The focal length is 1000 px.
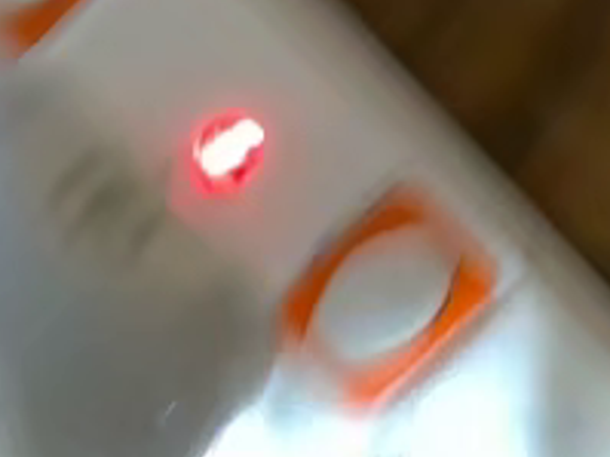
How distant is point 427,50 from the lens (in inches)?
4.82

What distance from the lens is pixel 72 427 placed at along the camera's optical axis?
88 mm

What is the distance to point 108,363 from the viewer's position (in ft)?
0.293

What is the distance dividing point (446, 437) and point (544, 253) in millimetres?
24

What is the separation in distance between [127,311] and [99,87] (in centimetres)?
3.1

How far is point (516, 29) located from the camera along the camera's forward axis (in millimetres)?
118

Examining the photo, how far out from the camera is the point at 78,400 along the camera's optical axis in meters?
0.088

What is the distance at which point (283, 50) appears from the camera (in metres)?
0.111

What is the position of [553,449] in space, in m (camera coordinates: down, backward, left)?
(0.024, -0.107, -0.027)

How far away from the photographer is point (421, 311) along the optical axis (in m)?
0.109

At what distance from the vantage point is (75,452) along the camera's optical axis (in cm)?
8.8

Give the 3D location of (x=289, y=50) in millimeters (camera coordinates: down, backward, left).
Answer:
(-20, -111, 1)

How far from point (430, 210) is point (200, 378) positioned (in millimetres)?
32

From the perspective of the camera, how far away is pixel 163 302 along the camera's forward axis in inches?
3.70

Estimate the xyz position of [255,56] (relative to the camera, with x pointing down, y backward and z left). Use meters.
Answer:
(-0.019, -0.110, 0.005)

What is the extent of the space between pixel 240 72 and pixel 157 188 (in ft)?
0.058
